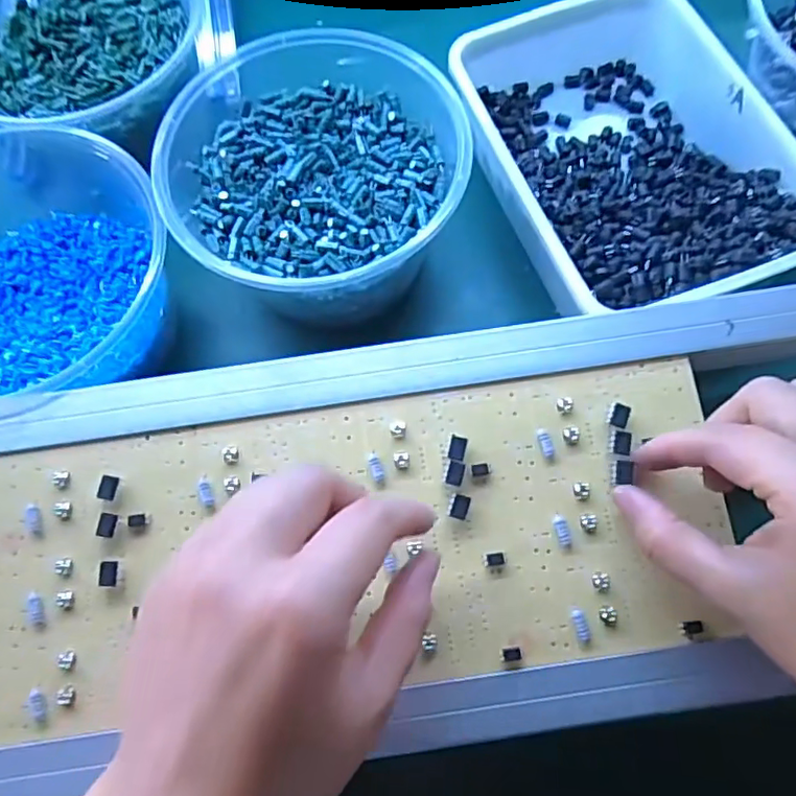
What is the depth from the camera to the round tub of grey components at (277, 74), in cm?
31.3
